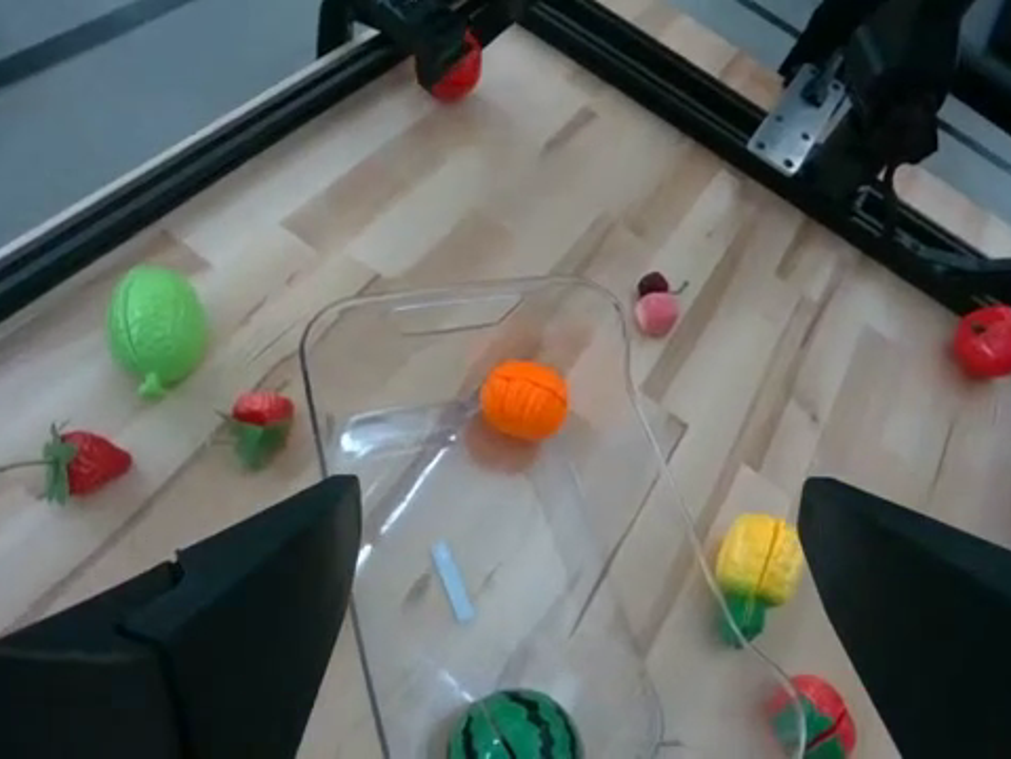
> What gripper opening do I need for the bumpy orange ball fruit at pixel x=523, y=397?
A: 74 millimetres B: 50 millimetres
B
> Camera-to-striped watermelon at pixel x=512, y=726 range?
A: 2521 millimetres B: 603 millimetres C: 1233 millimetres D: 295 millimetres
D
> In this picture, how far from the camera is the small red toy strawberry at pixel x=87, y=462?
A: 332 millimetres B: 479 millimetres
A
